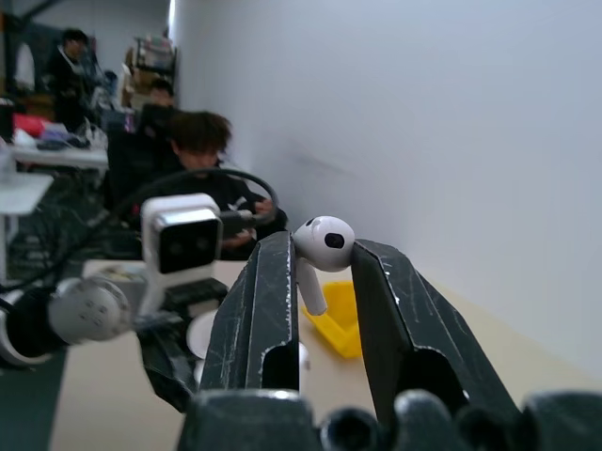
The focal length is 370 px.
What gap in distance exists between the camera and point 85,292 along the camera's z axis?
1.006ft

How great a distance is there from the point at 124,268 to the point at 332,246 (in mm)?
290

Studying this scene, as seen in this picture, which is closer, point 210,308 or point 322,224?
point 322,224

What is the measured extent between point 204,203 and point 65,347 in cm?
20.7

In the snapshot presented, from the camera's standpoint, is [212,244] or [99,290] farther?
[99,290]

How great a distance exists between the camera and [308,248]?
10.0cm

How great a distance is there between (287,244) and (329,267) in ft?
0.065

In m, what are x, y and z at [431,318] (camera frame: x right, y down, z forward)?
(0.023, 0.016, 0.064)

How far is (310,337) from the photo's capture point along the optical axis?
57.5 centimetres

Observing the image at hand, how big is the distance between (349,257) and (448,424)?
0.054 metres

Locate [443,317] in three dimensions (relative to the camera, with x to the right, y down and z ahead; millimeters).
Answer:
(25, 16, 64)

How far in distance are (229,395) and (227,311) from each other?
0.065 ft

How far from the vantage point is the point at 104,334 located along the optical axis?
1.023 ft

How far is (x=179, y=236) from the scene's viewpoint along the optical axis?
0.236 meters

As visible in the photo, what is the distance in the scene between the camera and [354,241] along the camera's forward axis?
0.099m

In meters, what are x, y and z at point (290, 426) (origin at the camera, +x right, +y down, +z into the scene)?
(-0.001, 0.024, 0.044)

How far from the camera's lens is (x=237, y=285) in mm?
72

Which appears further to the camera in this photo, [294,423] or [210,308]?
[210,308]

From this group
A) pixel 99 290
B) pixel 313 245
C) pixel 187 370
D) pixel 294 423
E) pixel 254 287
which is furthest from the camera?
pixel 99 290

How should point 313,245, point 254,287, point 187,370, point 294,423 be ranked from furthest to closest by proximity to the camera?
point 187,370
point 313,245
point 254,287
point 294,423

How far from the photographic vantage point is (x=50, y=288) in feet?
1.077

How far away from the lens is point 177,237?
0.773 ft

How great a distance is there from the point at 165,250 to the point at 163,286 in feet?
0.113
